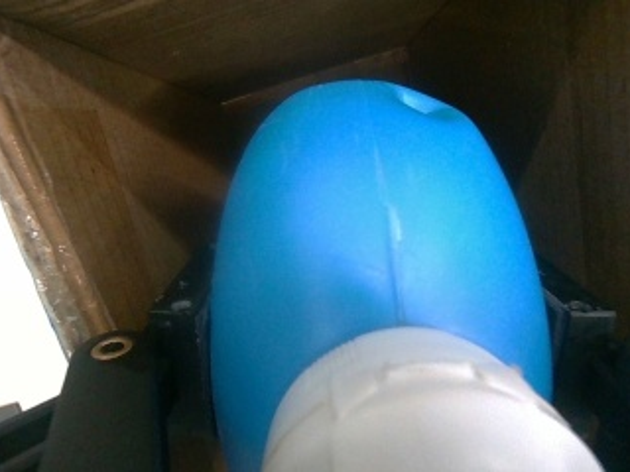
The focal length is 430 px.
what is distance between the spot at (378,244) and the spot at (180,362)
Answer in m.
Best guess: 0.042 metres.
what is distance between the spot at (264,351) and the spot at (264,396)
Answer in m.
Best guess: 0.007 metres.
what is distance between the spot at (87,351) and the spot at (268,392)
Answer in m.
Best guess: 0.030 metres.
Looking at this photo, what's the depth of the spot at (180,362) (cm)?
7.7 centimetres or so.
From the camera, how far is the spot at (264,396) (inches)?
Close to 2.7 inches.
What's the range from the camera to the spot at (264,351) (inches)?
I'd say 2.8 inches.
